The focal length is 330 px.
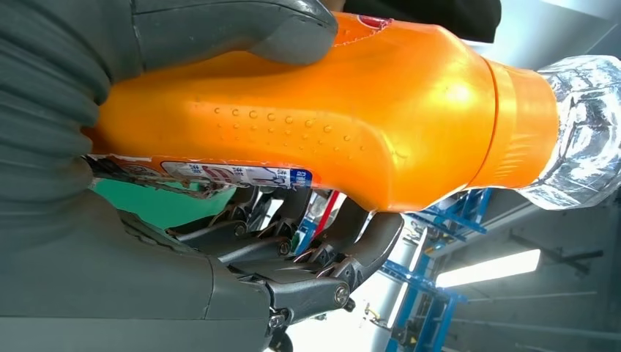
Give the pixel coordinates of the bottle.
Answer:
[351, 125]

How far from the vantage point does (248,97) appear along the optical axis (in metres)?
0.112
